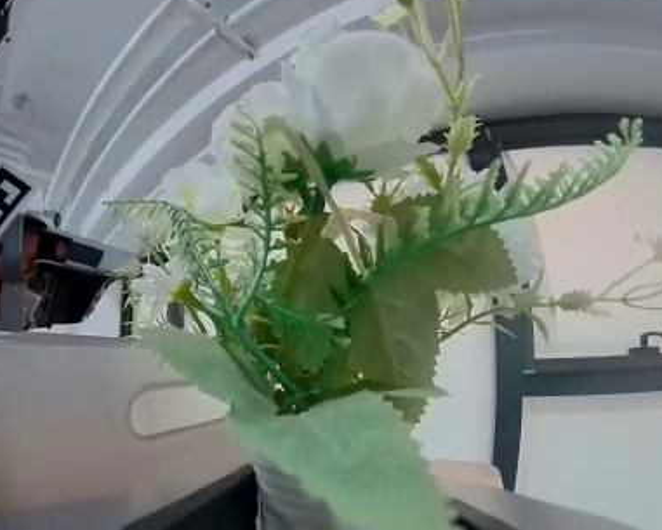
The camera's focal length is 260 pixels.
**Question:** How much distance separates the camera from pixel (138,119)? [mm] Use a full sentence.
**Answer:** The distance between the camera and pixel (138,119) comes out to 985 mm.

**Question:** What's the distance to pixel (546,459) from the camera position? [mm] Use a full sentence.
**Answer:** Relative to the camera, pixel (546,459) sits at a depth of 471 mm.

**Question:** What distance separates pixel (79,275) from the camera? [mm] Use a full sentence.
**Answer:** The camera is separated from pixel (79,275) by 203 mm.

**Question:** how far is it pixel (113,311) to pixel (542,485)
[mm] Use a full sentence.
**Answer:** The estimated distance from pixel (542,485) to pixel (113,311) is 2735 mm.

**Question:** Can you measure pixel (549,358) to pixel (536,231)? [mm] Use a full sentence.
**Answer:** The 3D distance between pixel (549,358) and pixel (536,231) comes to 377 mm.

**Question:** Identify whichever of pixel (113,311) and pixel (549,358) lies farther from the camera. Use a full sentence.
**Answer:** Between pixel (113,311) and pixel (549,358), the greater distance from the camera belongs to pixel (113,311).

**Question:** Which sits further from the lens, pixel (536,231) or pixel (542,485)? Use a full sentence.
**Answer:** Given pixel (542,485) and pixel (536,231), the farther one from the lens is pixel (536,231).

